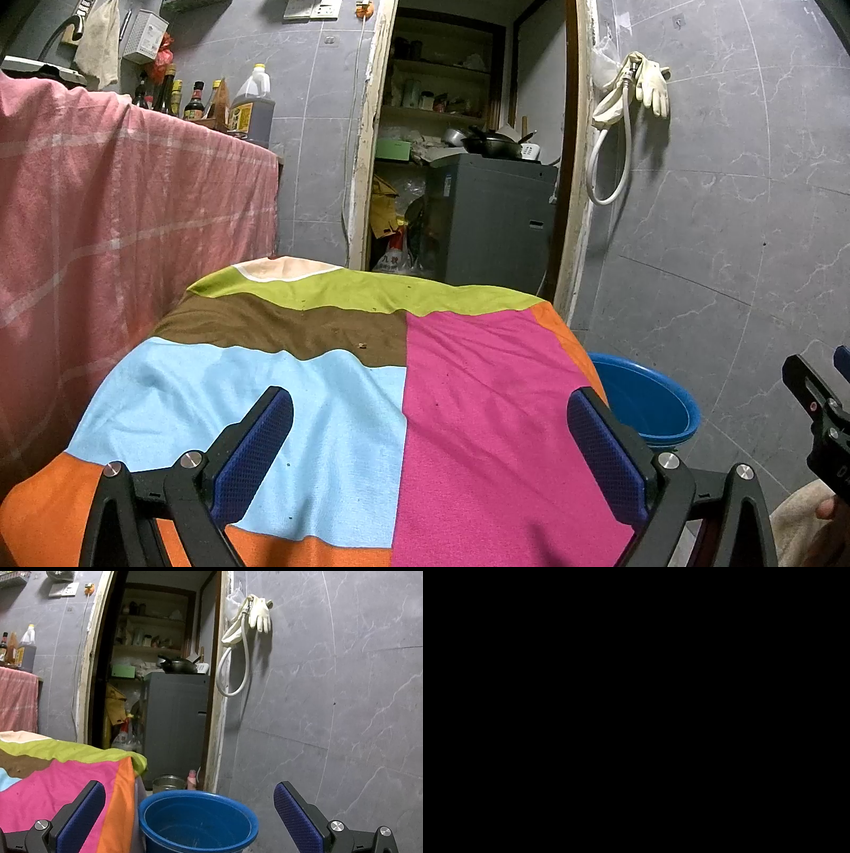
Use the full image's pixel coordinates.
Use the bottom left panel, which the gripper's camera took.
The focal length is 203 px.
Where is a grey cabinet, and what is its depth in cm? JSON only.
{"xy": [176, 728], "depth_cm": 139.5}
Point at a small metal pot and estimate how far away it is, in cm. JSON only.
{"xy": [168, 784], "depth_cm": 129.3}
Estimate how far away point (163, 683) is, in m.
1.333
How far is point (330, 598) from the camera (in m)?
0.451
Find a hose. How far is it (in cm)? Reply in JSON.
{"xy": [247, 658], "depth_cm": 92.0}
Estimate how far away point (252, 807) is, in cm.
87.9
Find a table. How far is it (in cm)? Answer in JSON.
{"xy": [35, 807], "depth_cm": 20.5}
